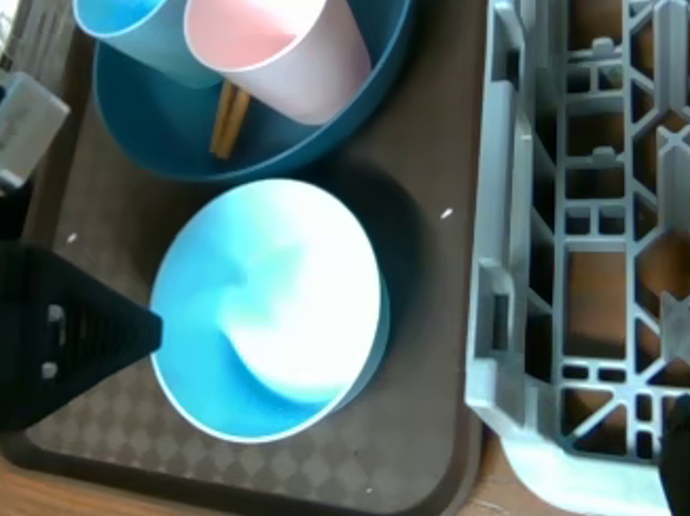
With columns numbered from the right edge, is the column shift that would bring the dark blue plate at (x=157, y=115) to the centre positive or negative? Negative.
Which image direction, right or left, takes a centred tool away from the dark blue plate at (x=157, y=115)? Right.
